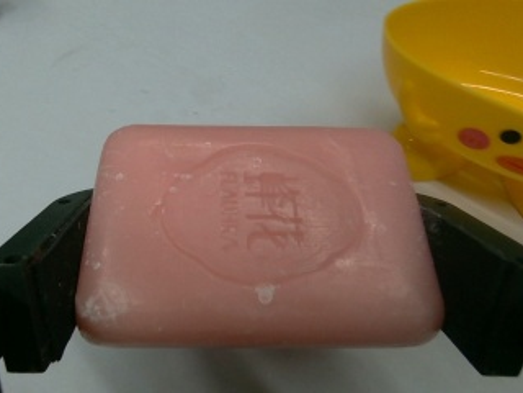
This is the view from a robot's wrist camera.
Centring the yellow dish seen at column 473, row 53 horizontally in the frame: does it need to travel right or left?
left
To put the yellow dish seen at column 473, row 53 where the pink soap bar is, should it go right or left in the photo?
left
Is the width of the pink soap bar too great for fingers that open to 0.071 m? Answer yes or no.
no
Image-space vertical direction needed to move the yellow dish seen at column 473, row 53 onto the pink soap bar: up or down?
down
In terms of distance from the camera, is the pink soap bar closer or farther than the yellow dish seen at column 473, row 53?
closer
